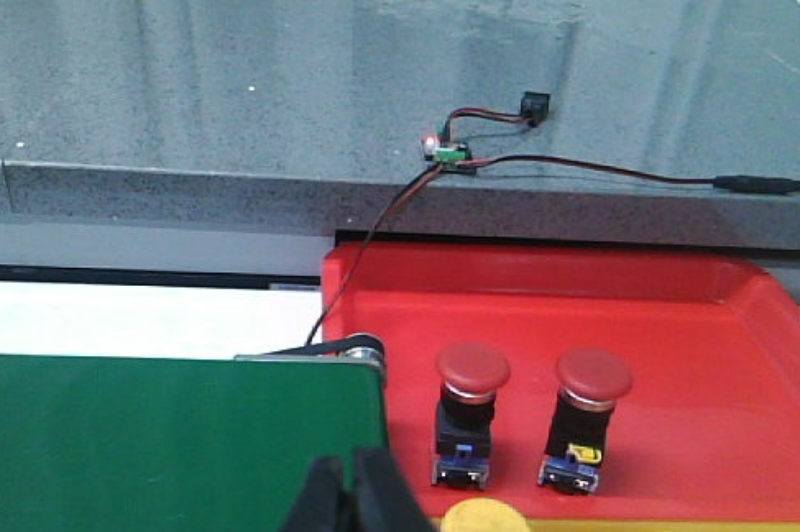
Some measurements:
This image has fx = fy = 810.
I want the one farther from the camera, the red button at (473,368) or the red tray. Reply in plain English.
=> The red tray.
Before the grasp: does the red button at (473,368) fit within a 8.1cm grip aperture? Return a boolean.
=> True
